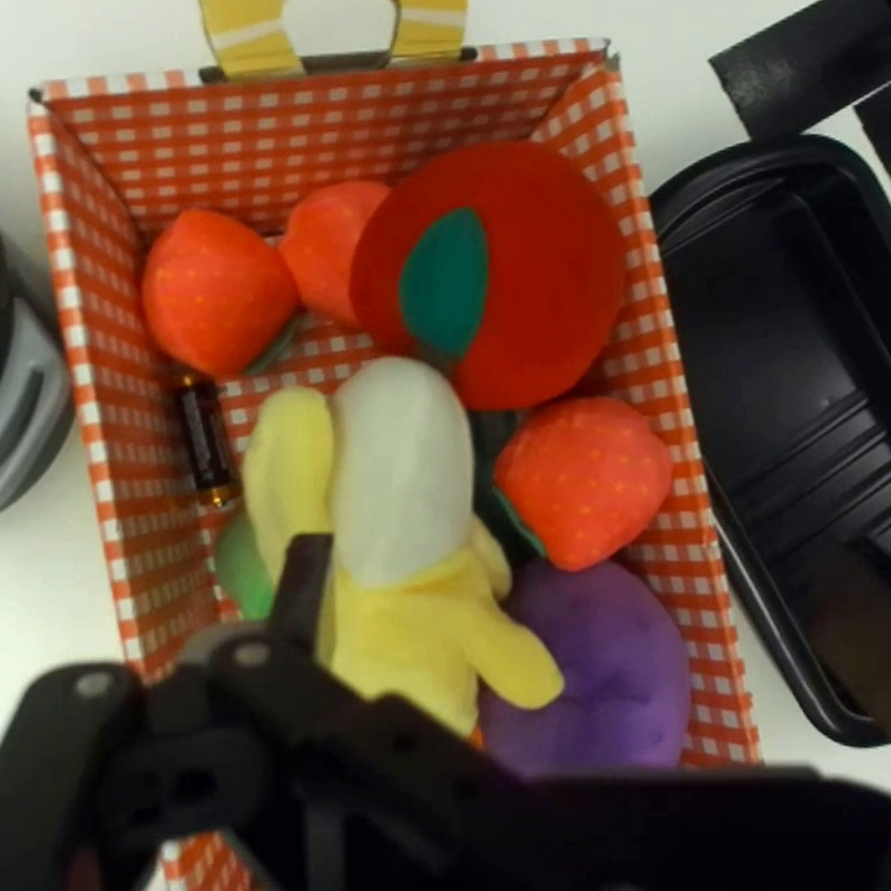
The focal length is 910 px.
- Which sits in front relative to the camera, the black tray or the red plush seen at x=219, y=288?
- The red plush.
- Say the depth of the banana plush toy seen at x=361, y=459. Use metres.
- About 0.227 m.
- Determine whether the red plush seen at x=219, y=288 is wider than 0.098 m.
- No.
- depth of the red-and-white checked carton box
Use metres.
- About 0.273 m.
